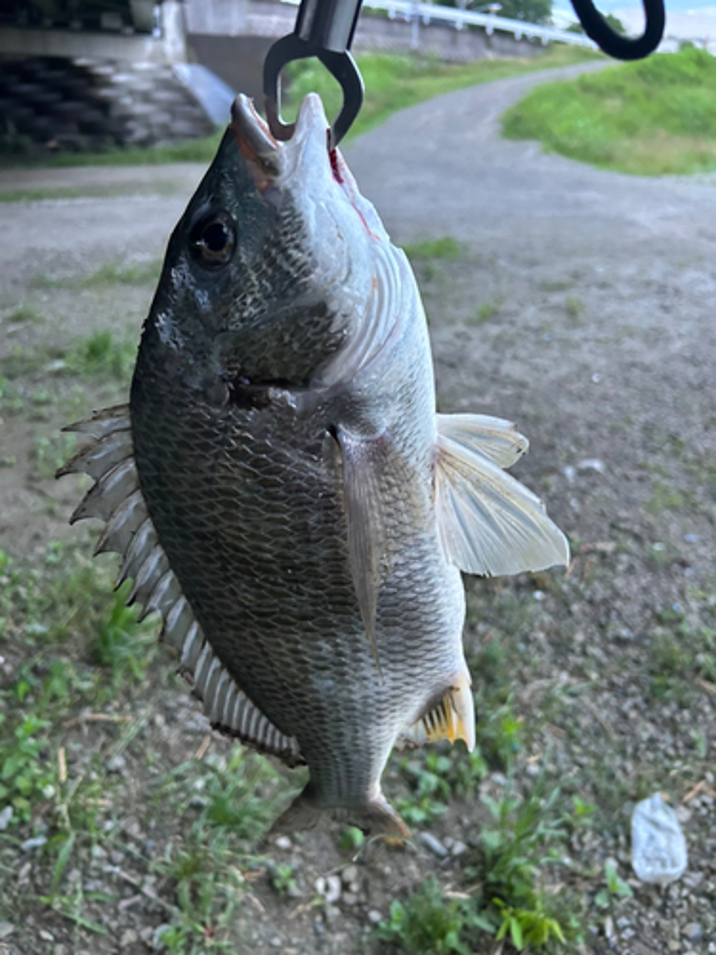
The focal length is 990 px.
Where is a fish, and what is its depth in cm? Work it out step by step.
Location: (306, 478)
Endpoints: (237, 100), (375, 833)
Size in the image = √((375 - 237)² + (833 - 100)²) = 746 px
Physical size ≈ 27.0 cm
Depth = focal length · physical size / size in the image = 990 · 27.0 / 746 = 35.8 cm
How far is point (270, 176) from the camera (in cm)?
32.6
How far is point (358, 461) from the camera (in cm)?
34.5
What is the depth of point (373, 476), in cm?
34.7
